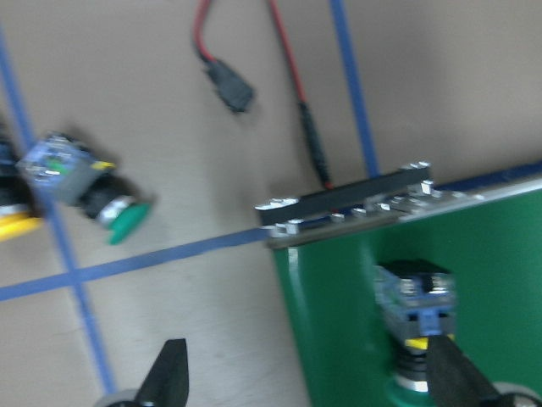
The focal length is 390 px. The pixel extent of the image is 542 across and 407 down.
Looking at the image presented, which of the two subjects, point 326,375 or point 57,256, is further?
point 57,256

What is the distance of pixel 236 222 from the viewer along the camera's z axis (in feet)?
1.032

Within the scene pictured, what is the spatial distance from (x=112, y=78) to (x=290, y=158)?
0.150 m

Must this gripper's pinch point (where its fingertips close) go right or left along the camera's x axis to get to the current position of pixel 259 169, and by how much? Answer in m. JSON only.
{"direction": "left", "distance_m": 0.023}

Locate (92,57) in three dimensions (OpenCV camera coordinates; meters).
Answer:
(-0.138, -0.113, 0.300)

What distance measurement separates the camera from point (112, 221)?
0.290 meters

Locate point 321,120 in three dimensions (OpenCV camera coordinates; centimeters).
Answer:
(3.8, -6.6, 30.9)

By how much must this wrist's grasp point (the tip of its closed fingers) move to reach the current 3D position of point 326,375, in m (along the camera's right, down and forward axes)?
(0.024, 0.058, 0.107)

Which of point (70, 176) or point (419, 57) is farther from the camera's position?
point (419, 57)

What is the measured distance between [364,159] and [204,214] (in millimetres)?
135

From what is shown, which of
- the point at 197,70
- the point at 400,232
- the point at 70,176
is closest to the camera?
the point at 400,232

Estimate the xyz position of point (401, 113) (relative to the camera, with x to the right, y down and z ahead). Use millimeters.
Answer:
(102, -73, 311)

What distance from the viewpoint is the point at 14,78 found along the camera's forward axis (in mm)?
300

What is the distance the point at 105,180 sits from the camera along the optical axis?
294 mm

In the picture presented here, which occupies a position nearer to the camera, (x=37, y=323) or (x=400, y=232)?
(x=400, y=232)

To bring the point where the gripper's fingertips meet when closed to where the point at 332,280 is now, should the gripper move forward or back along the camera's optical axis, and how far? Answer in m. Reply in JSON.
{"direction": "forward", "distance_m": 0.095}

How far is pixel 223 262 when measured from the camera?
31.7cm

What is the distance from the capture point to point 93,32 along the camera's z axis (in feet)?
0.980

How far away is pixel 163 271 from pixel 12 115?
16.8 centimetres

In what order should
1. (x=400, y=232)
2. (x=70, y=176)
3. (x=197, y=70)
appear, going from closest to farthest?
(x=400, y=232), (x=70, y=176), (x=197, y=70)

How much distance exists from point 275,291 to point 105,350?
0.148 meters

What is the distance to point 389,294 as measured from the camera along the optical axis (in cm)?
23.7

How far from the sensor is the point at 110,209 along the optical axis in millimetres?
288

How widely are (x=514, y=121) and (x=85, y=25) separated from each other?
344 millimetres

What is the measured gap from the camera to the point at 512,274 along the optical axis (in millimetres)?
251

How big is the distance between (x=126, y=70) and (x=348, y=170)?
18.9 cm

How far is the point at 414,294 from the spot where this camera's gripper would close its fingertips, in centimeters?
9.4
